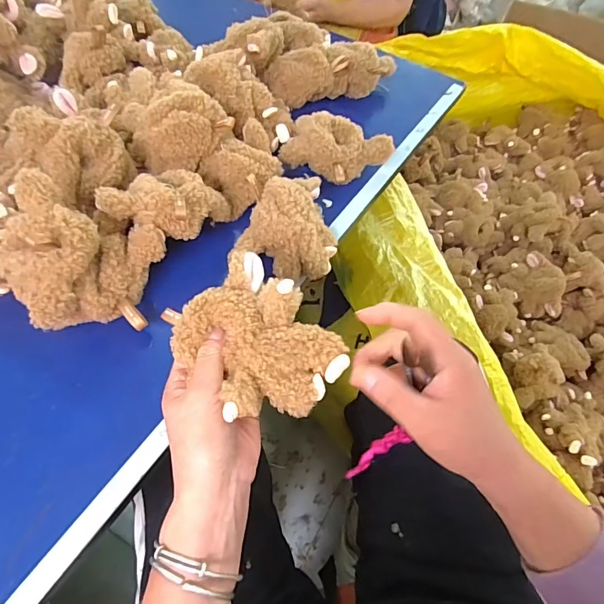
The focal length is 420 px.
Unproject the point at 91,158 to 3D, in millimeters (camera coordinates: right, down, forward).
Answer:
(-217, -147, 432)

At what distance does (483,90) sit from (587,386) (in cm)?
79.4

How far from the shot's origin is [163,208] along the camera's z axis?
40.2 cm

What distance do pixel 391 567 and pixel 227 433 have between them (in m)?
0.307

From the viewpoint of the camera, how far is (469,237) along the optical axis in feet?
3.068

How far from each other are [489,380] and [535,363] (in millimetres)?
147

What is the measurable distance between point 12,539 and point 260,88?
519 millimetres

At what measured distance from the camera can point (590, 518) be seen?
11.47 inches

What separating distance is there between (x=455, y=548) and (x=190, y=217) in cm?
42.1

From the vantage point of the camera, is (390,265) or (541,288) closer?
(390,265)

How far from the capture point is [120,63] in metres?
0.557

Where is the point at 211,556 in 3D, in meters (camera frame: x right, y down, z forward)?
(-0.060, 0.170, 0.279)

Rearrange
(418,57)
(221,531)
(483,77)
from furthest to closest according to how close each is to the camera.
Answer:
(483,77), (418,57), (221,531)

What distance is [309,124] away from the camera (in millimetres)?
514

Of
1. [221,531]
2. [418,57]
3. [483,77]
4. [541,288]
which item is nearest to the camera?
[221,531]

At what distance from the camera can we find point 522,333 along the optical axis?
85.8 cm

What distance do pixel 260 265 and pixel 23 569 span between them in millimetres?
287

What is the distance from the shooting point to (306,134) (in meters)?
0.519

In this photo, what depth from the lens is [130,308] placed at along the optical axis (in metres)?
0.405

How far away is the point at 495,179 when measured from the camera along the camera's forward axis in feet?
3.566

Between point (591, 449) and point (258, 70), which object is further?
point (591, 449)

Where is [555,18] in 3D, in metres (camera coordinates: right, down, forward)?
(0.804, -0.899, 1.333)

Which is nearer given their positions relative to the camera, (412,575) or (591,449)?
(412,575)
